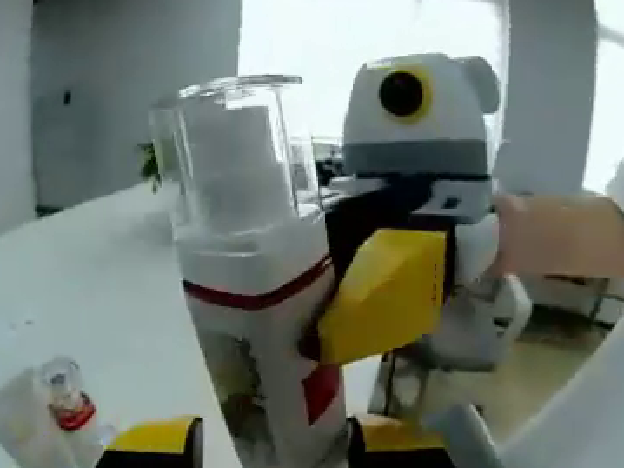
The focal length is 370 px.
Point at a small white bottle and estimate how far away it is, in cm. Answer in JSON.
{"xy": [240, 181], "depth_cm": 6.2}
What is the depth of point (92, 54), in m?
2.473
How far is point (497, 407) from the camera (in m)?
1.318
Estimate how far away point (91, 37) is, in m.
2.426
